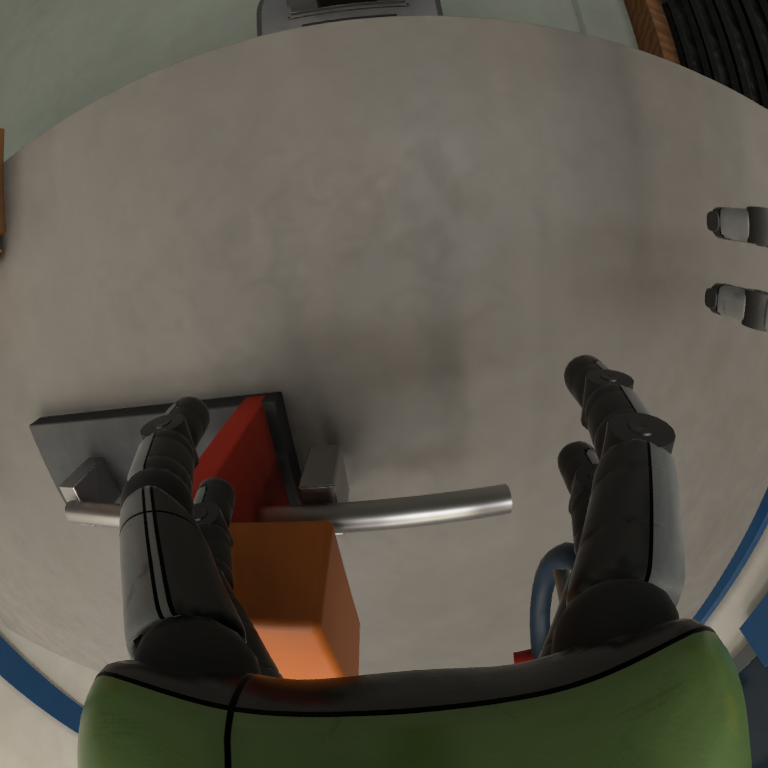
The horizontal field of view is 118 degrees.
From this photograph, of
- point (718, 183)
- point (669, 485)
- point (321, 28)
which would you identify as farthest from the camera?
point (718, 183)

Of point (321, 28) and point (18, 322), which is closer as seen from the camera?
point (321, 28)

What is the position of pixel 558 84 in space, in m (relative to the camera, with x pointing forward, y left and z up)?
(0.194, -0.131, 0.225)

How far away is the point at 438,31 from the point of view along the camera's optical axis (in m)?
0.181

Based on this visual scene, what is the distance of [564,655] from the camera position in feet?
0.101

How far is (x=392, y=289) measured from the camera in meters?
0.253

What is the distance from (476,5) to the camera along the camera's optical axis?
725 millimetres

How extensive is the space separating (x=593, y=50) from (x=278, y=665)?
441 millimetres

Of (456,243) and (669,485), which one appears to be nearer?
(669,485)

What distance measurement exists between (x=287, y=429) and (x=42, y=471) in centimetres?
35.2

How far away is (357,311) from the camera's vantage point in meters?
0.258

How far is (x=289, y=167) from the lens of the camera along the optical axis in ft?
0.719

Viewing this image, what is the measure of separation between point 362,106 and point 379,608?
482mm

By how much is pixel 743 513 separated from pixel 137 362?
2.694 feet

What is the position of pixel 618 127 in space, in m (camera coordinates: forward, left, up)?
(0.203, -0.185, 0.203)

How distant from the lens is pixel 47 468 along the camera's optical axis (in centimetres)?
28.2

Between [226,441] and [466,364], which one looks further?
[466,364]

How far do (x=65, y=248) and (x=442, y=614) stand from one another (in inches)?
21.76

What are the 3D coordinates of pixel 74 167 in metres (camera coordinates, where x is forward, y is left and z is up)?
(0.201, 0.264, 0.185)

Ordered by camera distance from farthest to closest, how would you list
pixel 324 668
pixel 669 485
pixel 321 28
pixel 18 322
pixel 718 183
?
pixel 18 322, pixel 718 183, pixel 321 28, pixel 324 668, pixel 669 485

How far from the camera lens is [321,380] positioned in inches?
10.86

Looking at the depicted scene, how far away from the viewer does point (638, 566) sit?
3.8 centimetres

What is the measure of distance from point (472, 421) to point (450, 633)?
31.8 centimetres
